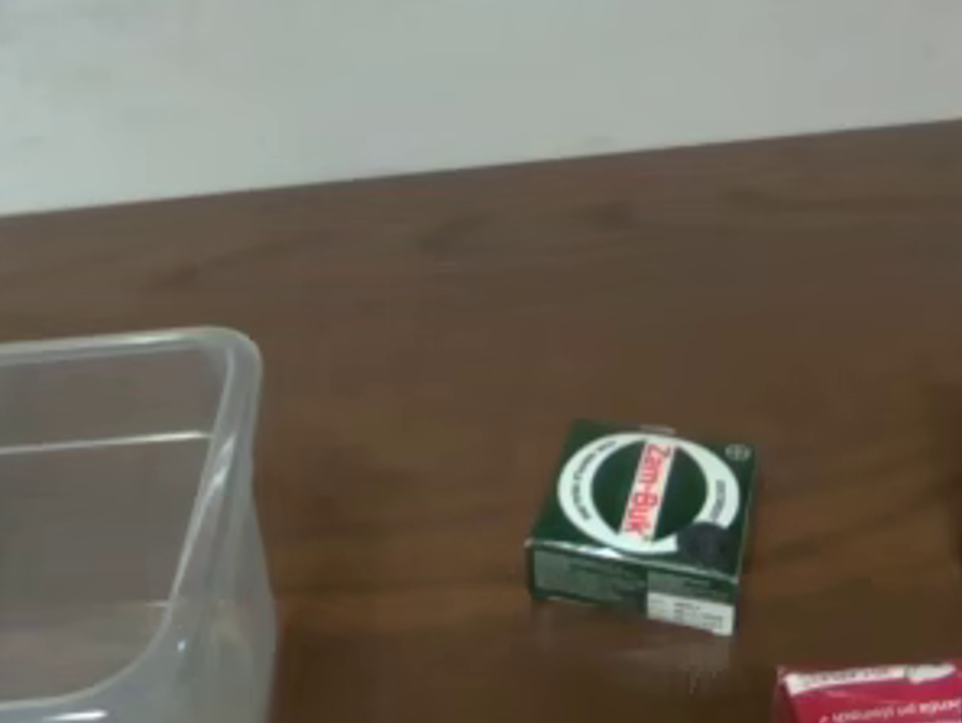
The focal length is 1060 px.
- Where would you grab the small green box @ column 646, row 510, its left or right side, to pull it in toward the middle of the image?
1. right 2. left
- 2.
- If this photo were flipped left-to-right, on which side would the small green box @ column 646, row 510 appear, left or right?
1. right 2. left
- 2.
